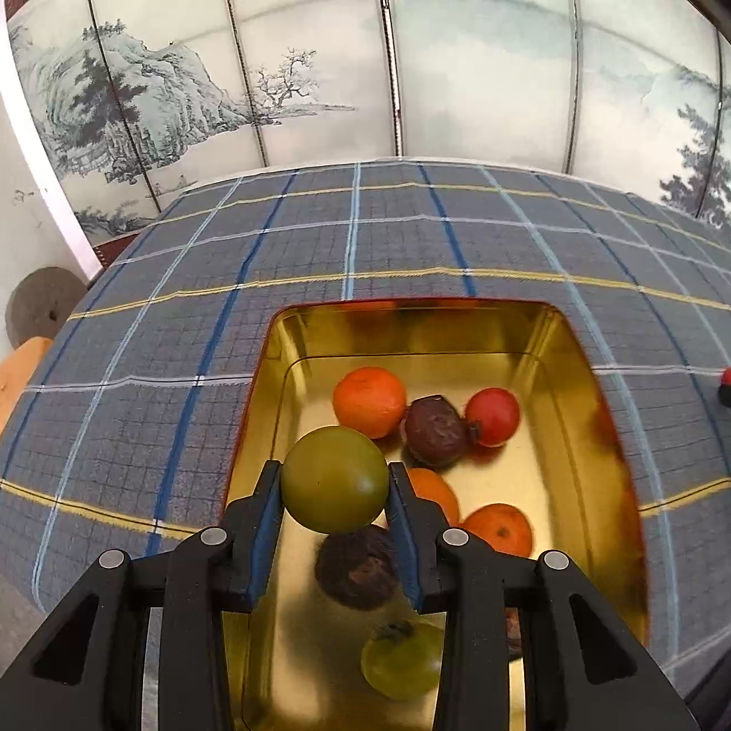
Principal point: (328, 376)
Q: I need the 3D location of the painted folding screen in the camera's coordinate frame (x right, y down, z forward). What is it in metres?
A: -0.001, -0.798, 0.681
